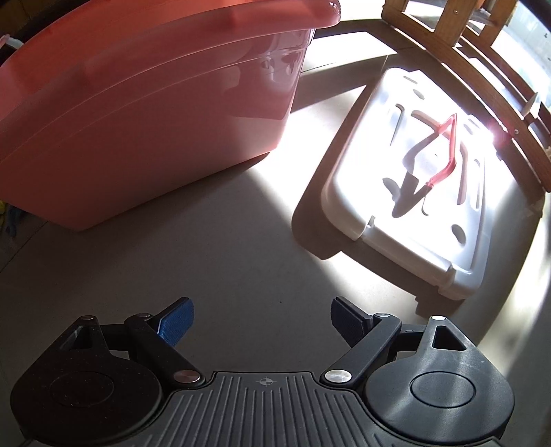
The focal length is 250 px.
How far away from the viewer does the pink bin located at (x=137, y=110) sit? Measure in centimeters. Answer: Roughly 12 centimeters from the viewpoint.
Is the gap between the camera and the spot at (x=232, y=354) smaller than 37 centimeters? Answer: Yes.
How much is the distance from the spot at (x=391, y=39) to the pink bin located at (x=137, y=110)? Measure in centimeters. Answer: It comes to 48 centimeters.
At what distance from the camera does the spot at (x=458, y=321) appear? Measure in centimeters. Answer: 19 centimeters or so.
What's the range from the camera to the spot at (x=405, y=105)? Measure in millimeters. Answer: I'd estimate 246 millimeters.
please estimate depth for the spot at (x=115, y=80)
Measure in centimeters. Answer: Around 8 centimeters.
